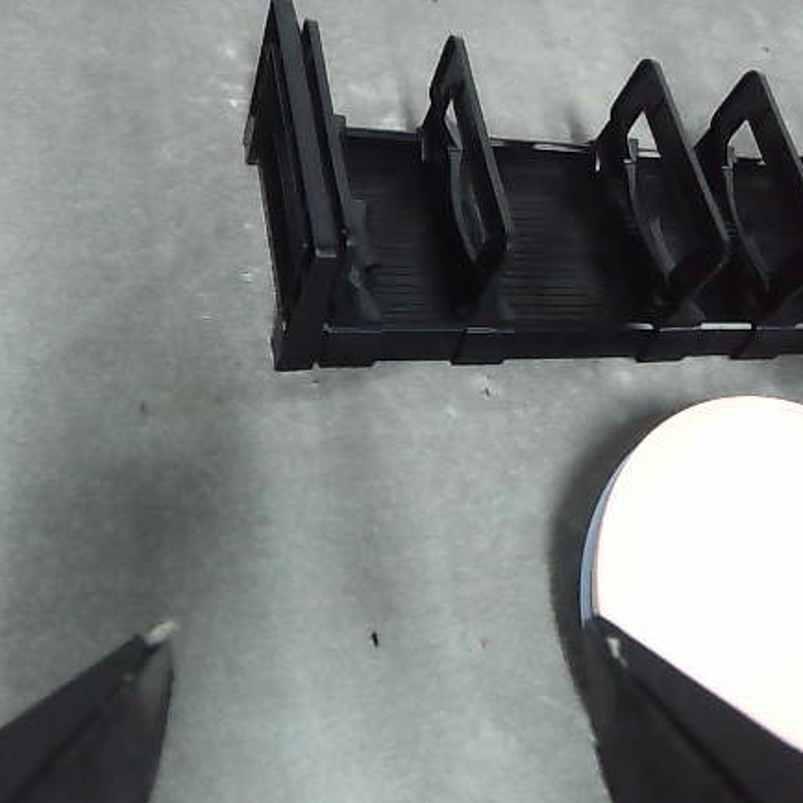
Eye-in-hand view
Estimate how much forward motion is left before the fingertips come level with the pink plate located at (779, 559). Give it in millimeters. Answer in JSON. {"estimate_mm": 227}
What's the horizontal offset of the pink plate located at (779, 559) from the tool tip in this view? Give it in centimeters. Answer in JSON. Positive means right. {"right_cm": 17.5}
